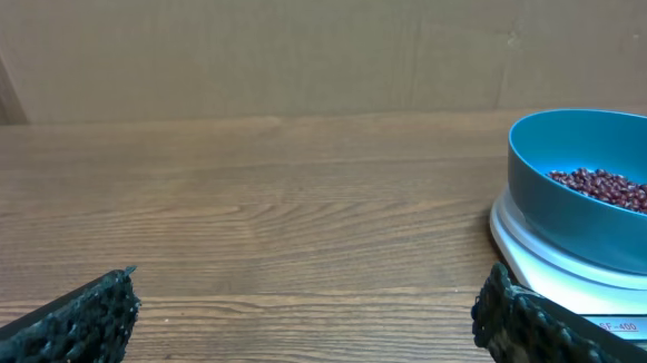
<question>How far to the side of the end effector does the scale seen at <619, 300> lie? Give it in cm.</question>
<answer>Close to 21.6 cm right.</answer>
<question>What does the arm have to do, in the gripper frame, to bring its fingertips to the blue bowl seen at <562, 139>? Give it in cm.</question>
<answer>Move 24.3 cm right, 6.0 cm down and 25.4 cm forward.</answer>
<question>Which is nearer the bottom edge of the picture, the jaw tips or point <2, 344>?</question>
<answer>Point <2, 344> is closer to the bottom edge than the jaw tips.</answer>
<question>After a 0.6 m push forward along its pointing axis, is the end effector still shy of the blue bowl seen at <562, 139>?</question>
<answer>no</answer>
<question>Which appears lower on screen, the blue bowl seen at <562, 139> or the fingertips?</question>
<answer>In the picture, the fingertips appear lower than the blue bowl seen at <562, 139>.</answer>
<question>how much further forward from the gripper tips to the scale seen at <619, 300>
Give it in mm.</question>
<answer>Estimated 114 mm.</answer>
